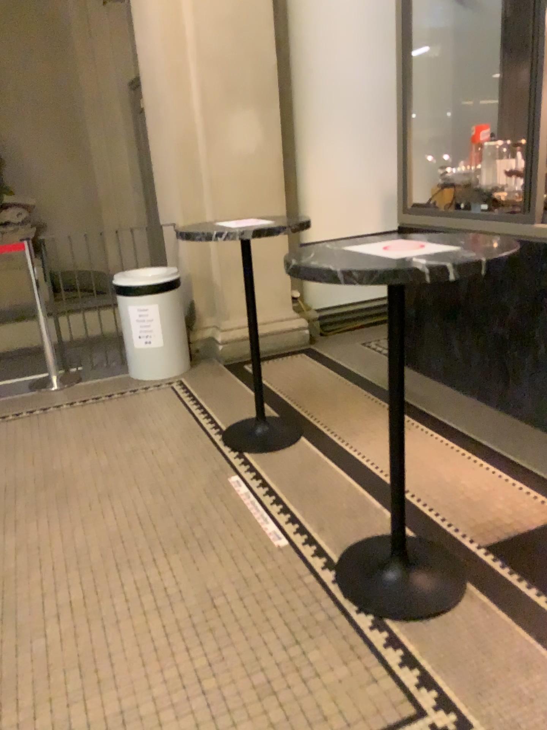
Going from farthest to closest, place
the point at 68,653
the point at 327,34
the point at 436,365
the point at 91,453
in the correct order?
the point at 327,34 → the point at 436,365 → the point at 91,453 → the point at 68,653

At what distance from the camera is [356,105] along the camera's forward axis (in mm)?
4676

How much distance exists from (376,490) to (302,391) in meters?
1.24

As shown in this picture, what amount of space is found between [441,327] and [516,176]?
948 mm

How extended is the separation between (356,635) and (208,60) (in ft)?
11.6

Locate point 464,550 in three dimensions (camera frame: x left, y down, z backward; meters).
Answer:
(-0.68, 0.69, -2.13)

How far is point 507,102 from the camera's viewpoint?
3.89 metres

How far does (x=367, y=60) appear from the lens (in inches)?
182

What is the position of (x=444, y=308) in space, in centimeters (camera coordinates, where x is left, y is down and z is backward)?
(-103, -29, -357)

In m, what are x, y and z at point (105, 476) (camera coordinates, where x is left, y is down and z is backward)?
(0.80, 0.57, -2.88)

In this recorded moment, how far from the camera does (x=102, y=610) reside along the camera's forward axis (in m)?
2.00

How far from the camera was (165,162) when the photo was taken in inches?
182

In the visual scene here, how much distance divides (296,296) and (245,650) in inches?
124

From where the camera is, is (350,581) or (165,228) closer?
(350,581)

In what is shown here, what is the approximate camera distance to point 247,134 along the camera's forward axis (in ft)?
13.7

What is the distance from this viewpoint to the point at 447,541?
7.18ft

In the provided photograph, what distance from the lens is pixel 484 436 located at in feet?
9.76

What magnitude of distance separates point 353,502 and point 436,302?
5.28ft

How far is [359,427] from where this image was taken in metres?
3.18

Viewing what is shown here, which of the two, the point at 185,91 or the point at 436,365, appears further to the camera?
the point at 185,91

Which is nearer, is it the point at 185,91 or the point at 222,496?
the point at 222,496

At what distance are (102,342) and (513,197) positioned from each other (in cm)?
298

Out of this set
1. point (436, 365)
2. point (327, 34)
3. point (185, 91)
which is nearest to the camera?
point (436, 365)
